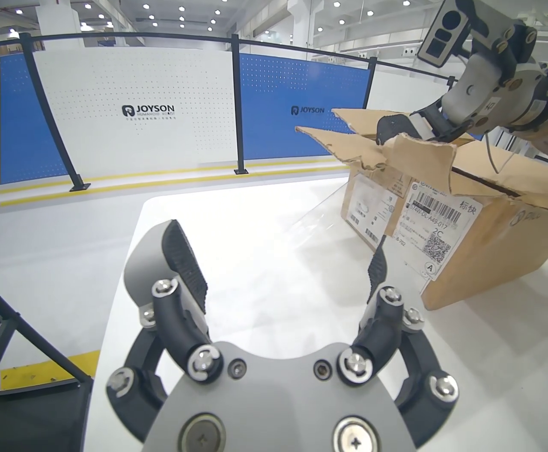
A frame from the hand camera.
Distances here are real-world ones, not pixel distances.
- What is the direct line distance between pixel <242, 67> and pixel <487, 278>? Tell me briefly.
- Just about 2220 mm.
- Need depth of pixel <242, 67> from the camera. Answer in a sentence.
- Its depth is about 1781 mm.
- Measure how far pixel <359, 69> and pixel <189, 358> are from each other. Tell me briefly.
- Around 2782 mm, point to point.
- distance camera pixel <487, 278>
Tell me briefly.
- About 247 mm.
